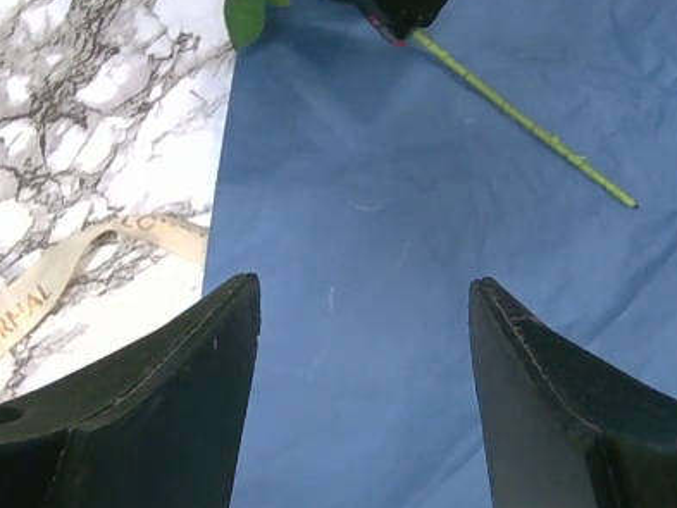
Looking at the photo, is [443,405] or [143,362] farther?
[443,405]

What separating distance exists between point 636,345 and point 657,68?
162 millimetres

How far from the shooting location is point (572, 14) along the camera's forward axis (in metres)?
0.369

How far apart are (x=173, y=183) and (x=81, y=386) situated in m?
0.281

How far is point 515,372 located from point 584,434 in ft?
0.099

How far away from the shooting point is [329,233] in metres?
0.367

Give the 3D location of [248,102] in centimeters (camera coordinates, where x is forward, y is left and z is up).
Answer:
(36.0, 4.8, 8.1)

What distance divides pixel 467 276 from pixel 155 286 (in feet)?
0.549

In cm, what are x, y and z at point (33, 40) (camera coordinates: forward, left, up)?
(35.2, 15.7, 11.1)

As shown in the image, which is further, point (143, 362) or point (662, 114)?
point (662, 114)

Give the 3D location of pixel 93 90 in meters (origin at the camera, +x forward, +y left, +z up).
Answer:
(0.355, 0.127, 0.085)

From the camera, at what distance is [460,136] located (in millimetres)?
369

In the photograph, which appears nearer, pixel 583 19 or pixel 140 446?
pixel 140 446

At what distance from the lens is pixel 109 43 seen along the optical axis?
355 millimetres

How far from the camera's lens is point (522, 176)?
37.2 centimetres

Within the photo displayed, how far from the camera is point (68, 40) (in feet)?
1.159

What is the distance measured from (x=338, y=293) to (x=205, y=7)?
0.553 ft

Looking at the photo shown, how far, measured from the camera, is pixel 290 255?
36.6 cm

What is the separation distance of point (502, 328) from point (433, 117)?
273 millimetres

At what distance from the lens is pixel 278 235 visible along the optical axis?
0.365 meters

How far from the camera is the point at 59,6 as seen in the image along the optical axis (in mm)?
352
